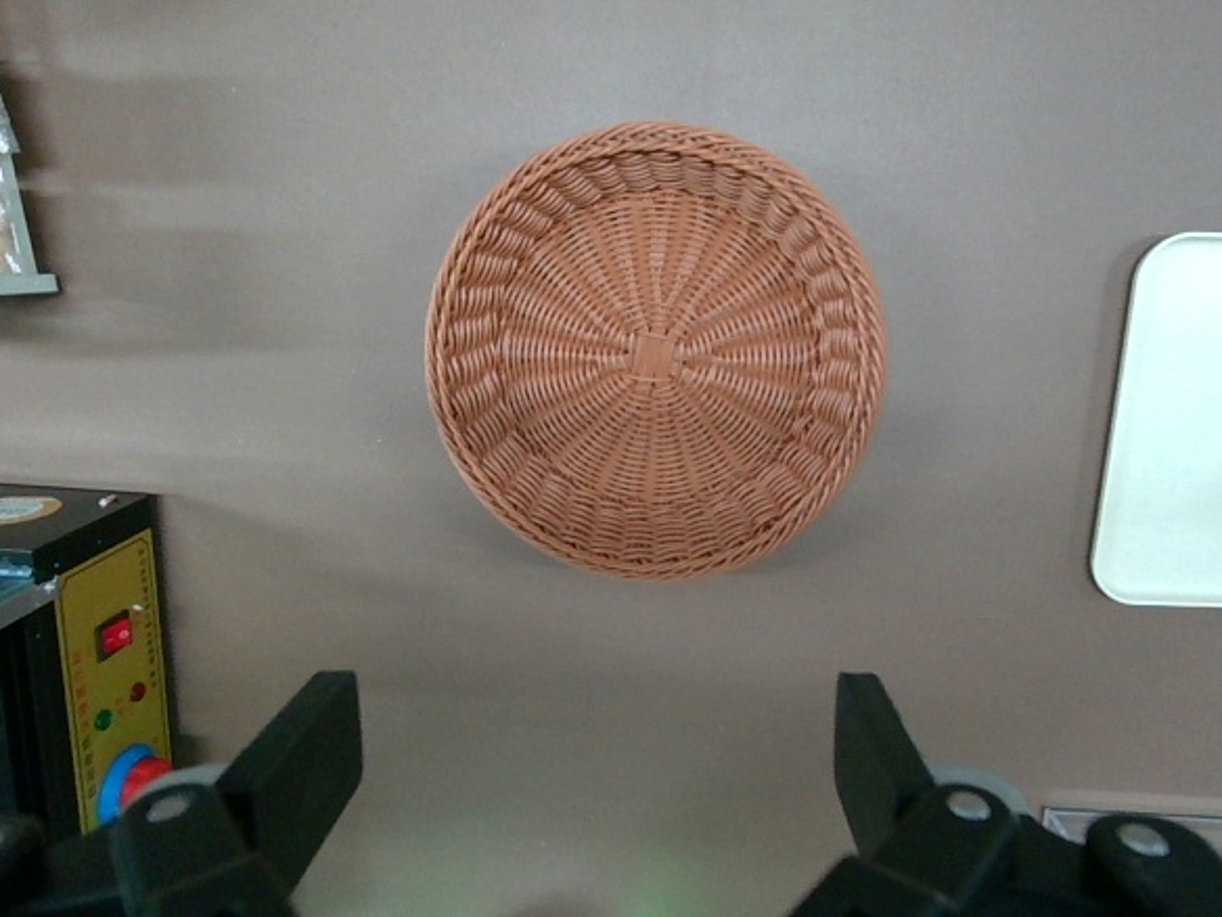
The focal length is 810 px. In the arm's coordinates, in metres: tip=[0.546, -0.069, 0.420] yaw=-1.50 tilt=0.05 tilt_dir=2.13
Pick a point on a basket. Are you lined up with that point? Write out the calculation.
Basket: at (655, 346)
Going straight down, the gripper lands at: (669, 390)
Offset right in the picture ≈ -0.009 m
Offset up in the picture ≈ 0.031 m
Picture right, in the arm's axes = (cos(yaw), sin(yaw)) = (cos(-1.50), sin(-1.50)) = (0.071, -0.997)
Picture up, in the arm's axes = (-sin(yaw), cos(yaw)) = (0.997, 0.071)
Move = offset right * picture right + offset up * picture up = -0.009 * (0.071, -0.997) + 0.031 * (0.997, 0.071) = (0.030, 0.011) m
Target = tip + move = (0.546, -0.069) + (0.030, 0.011) = (0.576, -0.058) m
Distance to move = sqrt(0.030^2 + 0.011^2) = 0.032 m
Lined up (within 0.02 m)? 0.032 >= 0.02, so no
